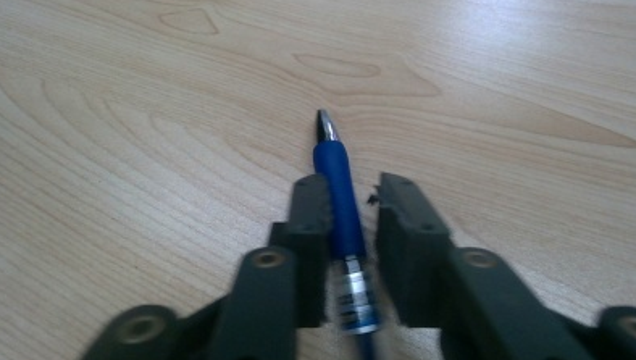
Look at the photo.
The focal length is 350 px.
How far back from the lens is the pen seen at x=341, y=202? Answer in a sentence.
Seen from the camera, the pen seen at x=341, y=202 lies at a depth of 9.1 centimetres.

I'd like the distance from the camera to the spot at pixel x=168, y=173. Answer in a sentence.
The spot at pixel x=168, y=173 appears at a camera distance of 12.5 centimetres.

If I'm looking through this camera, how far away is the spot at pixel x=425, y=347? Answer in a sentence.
The spot at pixel x=425, y=347 appears at a camera distance of 9.6 centimetres.

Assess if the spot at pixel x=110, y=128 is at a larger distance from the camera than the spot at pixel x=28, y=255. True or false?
true

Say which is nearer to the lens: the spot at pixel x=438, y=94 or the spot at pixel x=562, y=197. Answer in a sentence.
Comparing the spot at pixel x=438, y=94 and the spot at pixel x=562, y=197, the smaller distance from the camera belongs to the spot at pixel x=562, y=197.

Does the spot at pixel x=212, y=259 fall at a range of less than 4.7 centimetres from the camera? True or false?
false

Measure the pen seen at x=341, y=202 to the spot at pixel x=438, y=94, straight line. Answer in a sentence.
A string stretched from the pen seen at x=341, y=202 to the spot at pixel x=438, y=94 would measure 7.2 centimetres.

